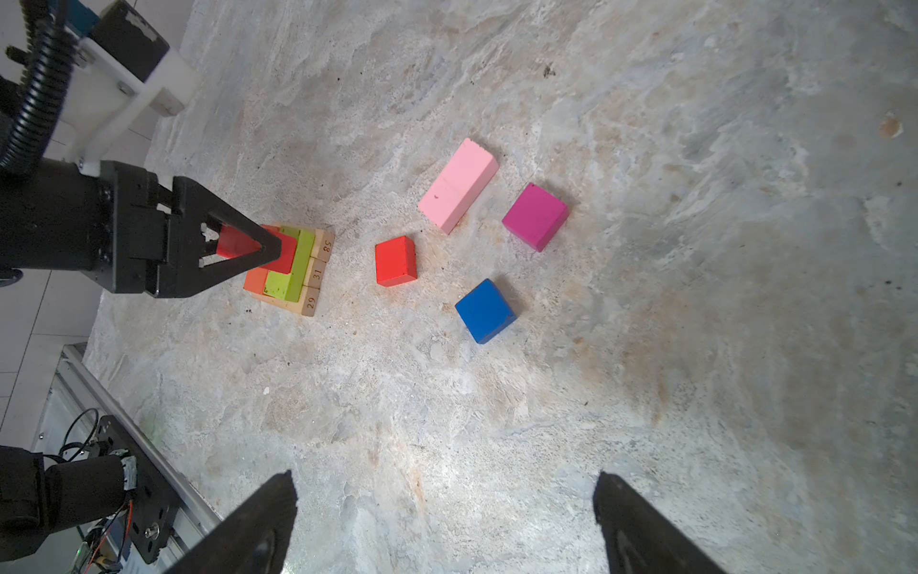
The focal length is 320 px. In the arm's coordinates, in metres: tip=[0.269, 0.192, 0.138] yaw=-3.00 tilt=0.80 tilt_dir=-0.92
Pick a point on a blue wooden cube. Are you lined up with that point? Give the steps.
Blue wooden cube: pixel (484, 310)
Going straight down, the gripper lands at: (525, 434)
Gap right in the picture ≈ -0.020 m
Gap up in the picture ≈ 0.074 m
Picture right, in the arm's axes = (cos(yaw), sin(yaw)) = (cos(-3.00), sin(-3.00)) = (-0.990, -0.141)
Picture up, in the arm's axes = (-sin(yaw), cos(yaw)) = (0.141, -0.990)
Move = gap right · picture right + gap up · picture up = -0.020 · (-0.990, -0.141) + 0.074 · (0.141, -0.990) = (0.030, -0.070) m
New position = tip + move = (0.269, 0.192) + (0.030, -0.070) = (0.299, 0.122) m
Distance to move = √(0.030² + (-0.070)²) = 0.076 m
Lined up (within 0.02 m)? 0.076 ≥ 0.02, so no
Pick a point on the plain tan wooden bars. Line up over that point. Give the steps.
Plain tan wooden bars: pixel (318, 271)
Going straight down, the gripper lands at: (525, 434)
Gap right in the picture ≈ -0.178 m
Gap up in the picture ≈ 0.122 m
Picture right, in the arm's axes = (cos(yaw), sin(yaw)) = (cos(-3.00), sin(-3.00)) = (-0.990, -0.141)
Picture up, in the arm's axes = (-sin(yaw), cos(yaw)) = (0.141, -0.990)
Move = gap right · picture right + gap up · picture up = -0.178 · (-0.990, -0.141) + 0.122 · (0.141, -0.990) = (0.193, -0.096) m
New position = tip + move = (0.269, 0.192) + (0.193, -0.096) = (0.462, 0.096) m
Distance to move = √(0.193² + (-0.096)²) = 0.216 m
Lined up before the move (within 0.02 m)? 0.216 ≥ 0.02, so no
